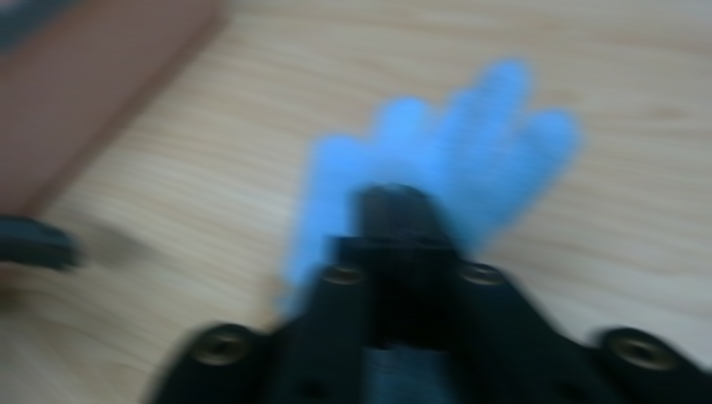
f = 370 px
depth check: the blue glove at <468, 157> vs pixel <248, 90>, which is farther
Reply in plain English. The more distant is pixel <248, 90>.
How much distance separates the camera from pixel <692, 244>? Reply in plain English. The camera is 0.157 m from pixel <692, 244>.
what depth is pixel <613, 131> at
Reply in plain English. Maybe 0.193 m.
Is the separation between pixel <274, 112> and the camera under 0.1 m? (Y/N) N.
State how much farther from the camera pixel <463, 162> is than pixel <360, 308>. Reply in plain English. 0.127 m farther.
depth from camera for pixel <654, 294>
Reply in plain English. 0.148 m.
